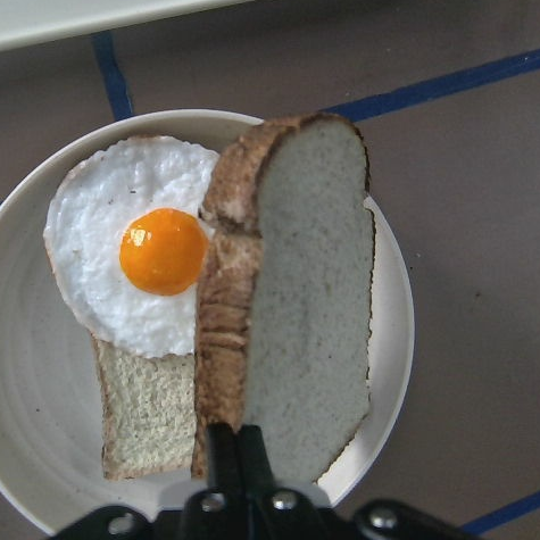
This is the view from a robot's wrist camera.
The bread at pixel (x=283, y=301), length end to end (cm)? Answer in JSON. -> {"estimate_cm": 10.9}
Quick one: depth of the bread at pixel (x=283, y=301) (cm)? Answer in JSON. -> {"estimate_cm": 15.0}
